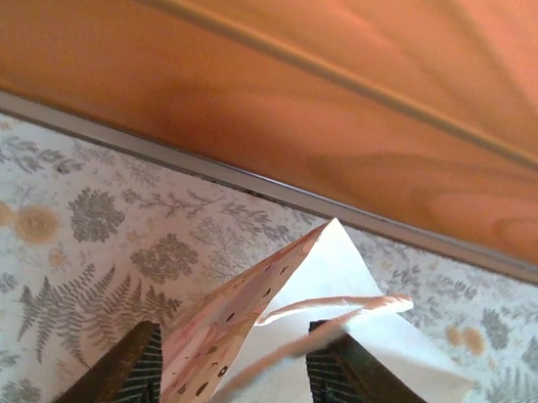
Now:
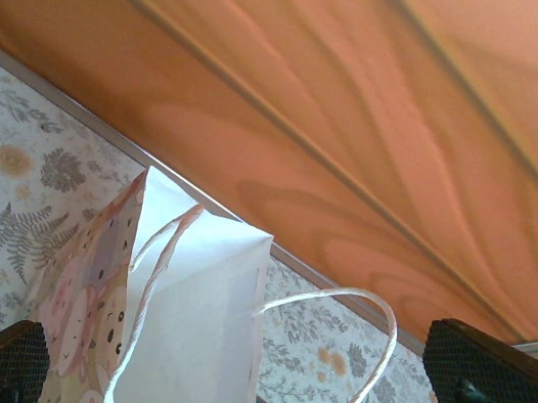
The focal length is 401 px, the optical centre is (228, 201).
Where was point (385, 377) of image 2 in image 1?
[534, 339]
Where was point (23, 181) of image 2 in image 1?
[54, 245]
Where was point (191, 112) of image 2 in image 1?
[227, 96]
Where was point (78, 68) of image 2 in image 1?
[78, 82]
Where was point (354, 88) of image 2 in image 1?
[451, 8]
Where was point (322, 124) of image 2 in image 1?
[407, 68]
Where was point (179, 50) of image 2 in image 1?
[187, 28]
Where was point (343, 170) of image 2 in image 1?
[445, 117]
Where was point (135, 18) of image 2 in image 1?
[119, 5]
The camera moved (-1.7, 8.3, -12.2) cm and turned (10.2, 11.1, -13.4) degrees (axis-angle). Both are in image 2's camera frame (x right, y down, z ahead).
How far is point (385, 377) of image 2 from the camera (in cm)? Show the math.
Match in image 1: (534, 339)
Lens distortion: small
Corrected for the turn = (534, 339) rotated by (-10.2, -11.1, 13.4) degrees = (402, 462)
Parallax in y = 462 - 377 = 85 px
Pixels from centre = 462 - 201 = 261 px
Depth = (focal length · move down - pixels from centre · move ahead) / parallax = (401 · 8.3 - 261 · (-12.2)) / 85 = (3328.3 - (-3184.2)) / 85 = 6512.5 / 85 = 76.6 cm
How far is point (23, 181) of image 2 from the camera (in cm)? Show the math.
Match in image 1: (54, 245)
Lens distortion: small
Corrected for the turn = (54, 245) rotated by (-10.2, -11.1, 13.4) degrees = (-70, 270)
Parallax in x = -70 - 23 = -93 px
Pixels from centre = -70 - 228 = -298 px
Depth = (focal length · move right - pixels from centre · move ahead) / parallax = (401 · (-1.7) - (-298) · (-12.2)) / (-93) = (-681.7 - 3635.6) / (-93) = -4317.3 / (-93) = 46.4 cm
